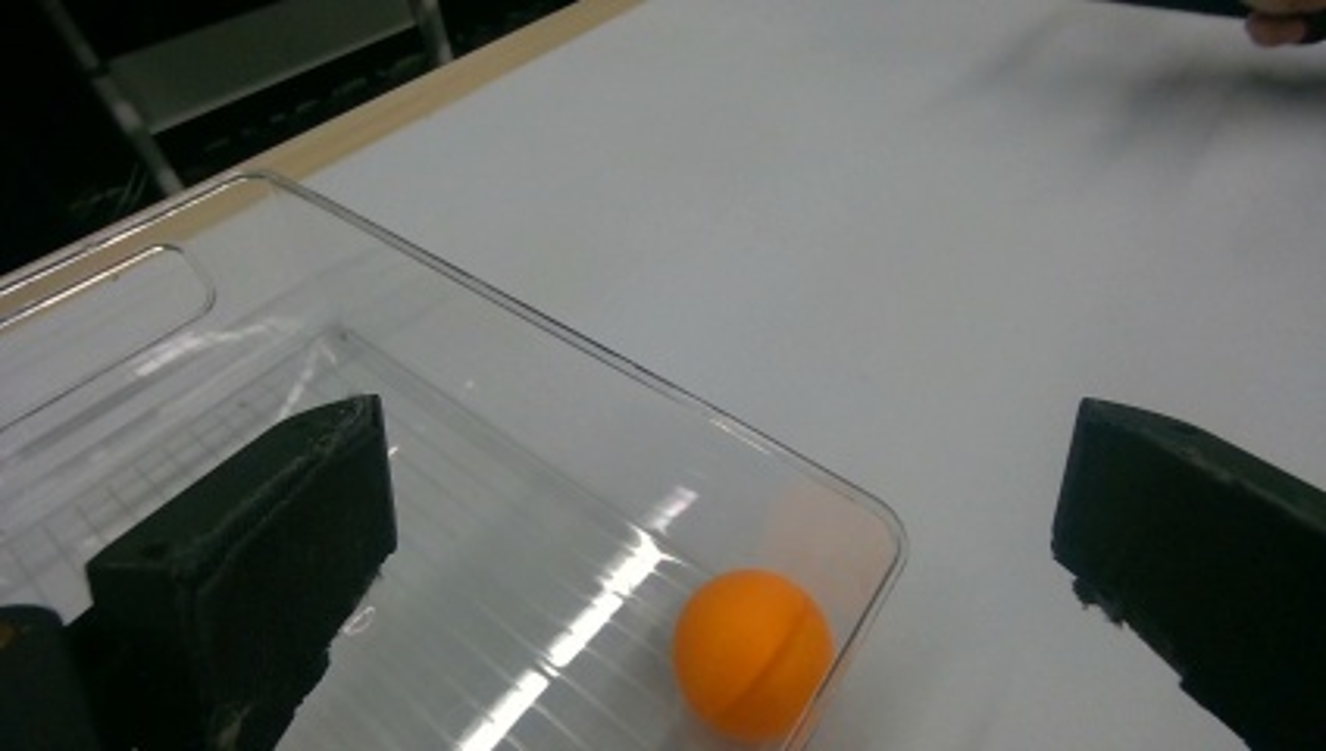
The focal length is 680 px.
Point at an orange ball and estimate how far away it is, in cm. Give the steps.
Position in the image: (752, 639)
Edge pixels: (686, 610), (811, 694)
Span in the image = sqrt((811 - 686)^2 + (694 - 610)^2) = 151 px
True span: about 3.5 cm
Distance = focal length * true span / span in the image = 680 * 3.5 / 151 = 15.8 cm
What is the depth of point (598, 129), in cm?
42.0
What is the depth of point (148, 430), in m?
0.268
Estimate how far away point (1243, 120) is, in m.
0.390
